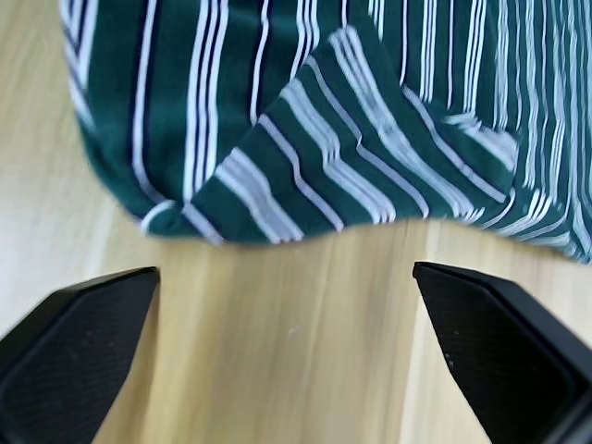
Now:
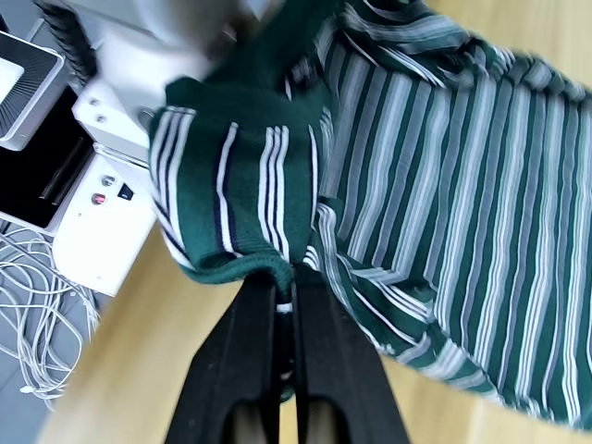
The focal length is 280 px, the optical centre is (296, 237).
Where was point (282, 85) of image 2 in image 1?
out of view
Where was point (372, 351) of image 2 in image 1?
on the gripper
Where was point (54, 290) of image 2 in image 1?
out of view
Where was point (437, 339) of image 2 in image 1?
moved
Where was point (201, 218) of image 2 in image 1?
moved
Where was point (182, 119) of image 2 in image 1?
moved
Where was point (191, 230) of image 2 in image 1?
moved
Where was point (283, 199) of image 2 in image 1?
moved
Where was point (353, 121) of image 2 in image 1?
out of view
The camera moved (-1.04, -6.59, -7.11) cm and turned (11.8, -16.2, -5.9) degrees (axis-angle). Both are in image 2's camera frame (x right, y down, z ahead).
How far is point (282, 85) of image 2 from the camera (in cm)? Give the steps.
In image 1: out of view, so can't triangulate
Estimated depth: about 14.3 cm
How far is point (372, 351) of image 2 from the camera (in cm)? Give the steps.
In image 1: it moves with the camera, so can't triangulate
Estimated depth: about 6.1 cm
